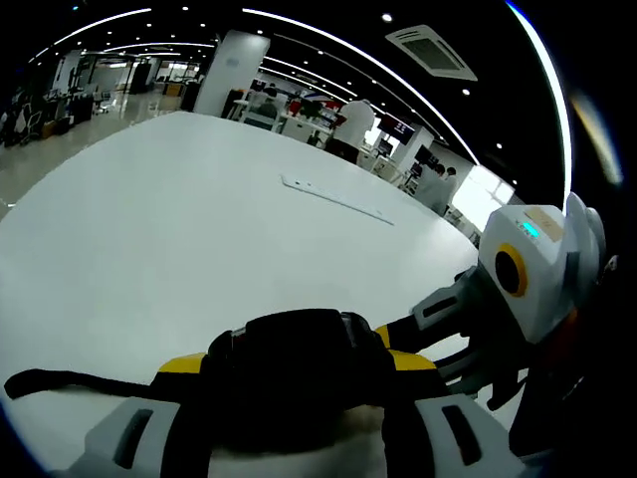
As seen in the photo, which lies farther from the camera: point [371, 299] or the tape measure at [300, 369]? Point [371, 299]
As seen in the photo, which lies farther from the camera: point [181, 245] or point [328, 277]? Point [328, 277]
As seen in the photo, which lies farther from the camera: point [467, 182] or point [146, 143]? Point [467, 182]
